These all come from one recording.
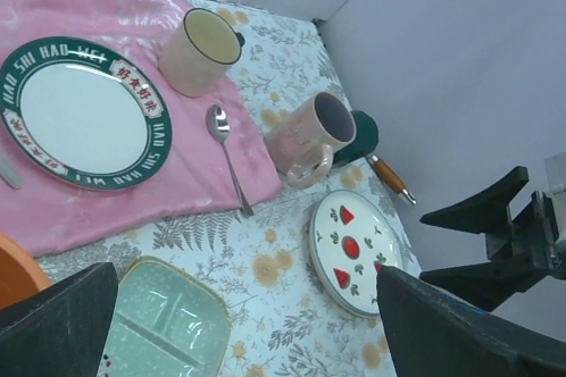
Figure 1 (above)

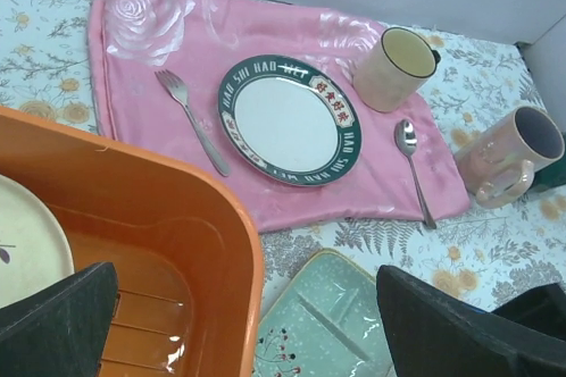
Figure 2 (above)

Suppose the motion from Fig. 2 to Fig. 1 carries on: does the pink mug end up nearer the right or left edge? left
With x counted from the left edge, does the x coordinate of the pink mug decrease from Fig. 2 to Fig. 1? yes
